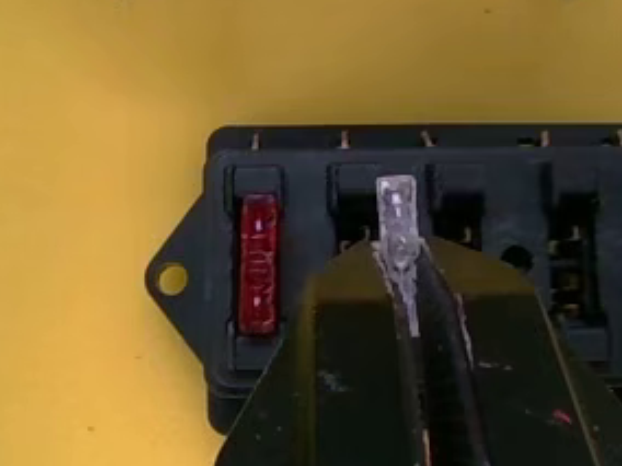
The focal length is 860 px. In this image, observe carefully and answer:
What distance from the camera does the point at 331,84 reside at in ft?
0.530

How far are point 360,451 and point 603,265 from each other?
0.084 metres

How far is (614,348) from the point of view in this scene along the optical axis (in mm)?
132

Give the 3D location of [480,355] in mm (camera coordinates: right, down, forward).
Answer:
(14, 10, 70)

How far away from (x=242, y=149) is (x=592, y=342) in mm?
64

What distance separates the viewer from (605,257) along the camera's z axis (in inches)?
5.27

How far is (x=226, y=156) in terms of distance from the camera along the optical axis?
132 mm

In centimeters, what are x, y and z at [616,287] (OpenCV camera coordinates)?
(4.7, 0.9, 13.3)

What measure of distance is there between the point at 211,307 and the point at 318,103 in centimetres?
5.0

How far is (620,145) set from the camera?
0.444 ft

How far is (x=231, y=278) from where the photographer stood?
0.429 ft

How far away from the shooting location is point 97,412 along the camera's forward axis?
15.1cm

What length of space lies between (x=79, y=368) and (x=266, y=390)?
8.9 cm

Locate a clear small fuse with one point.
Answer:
[395, 219]

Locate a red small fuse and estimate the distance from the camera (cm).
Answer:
(261,261), 12.9 cm

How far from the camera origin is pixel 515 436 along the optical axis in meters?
0.064
